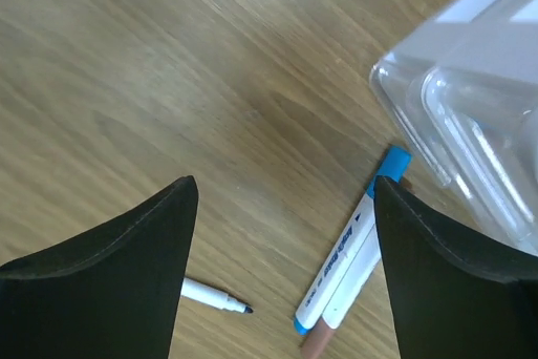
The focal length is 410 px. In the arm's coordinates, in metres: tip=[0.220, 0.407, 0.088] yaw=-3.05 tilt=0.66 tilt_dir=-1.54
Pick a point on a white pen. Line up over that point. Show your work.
White pen: at (196, 291)
Where the gripper would land: (283, 142)
Error right in the image ≈ -0.051 m
Error up in the image ≈ -0.085 m
Image right, in the arm's axes = (cos(yaw), sin(yaw)) = (cos(-3.05), sin(-3.05)) = (-0.996, -0.091)
Image up, in the arm's axes = (-sin(yaw), cos(yaw)) = (0.091, -0.996)
Move = error right × image right + error up × image up = -0.051 × (-0.996, -0.091) + (-0.085) × (0.091, -0.996) = (0.043, 0.089) m
Goal = tip + move = (0.220, 0.407) + (0.043, 0.089) = (0.263, 0.496) m
Length of the move = √(0.043² + 0.089²) = 0.099 m
Lined up before the move (within 0.02 m)? 0.099 ≥ 0.02, so no
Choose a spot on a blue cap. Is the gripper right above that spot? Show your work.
Blue cap: at (394, 165)
Where the gripper would land: (283, 142)
Error right in the image ≈ 0.059 m
Error up in the image ≈ -0.012 m
Image right, in the arm's axes = (cos(yaw), sin(yaw)) = (cos(-3.05), sin(-3.05)) = (-0.996, -0.091)
Image up, in the arm's axes = (-sin(yaw), cos(yaw)) = (0.091, -0.996)
Move = error right × image right + error up × image up = 0.059 × (-0.996, -0.091) + (-0.012) × (0.091, -0.996) = (-0.060, 0.007) m
Goal = tip + move = (0.220, 0.407) + (-0.060, 0.007) = (0.160, 0.414) m
Length of the move = √((-0.060)² + 0.007²) = 0.060 m
Lined up (within 0.02 m)? 0.060 ≥ 0.02, so no
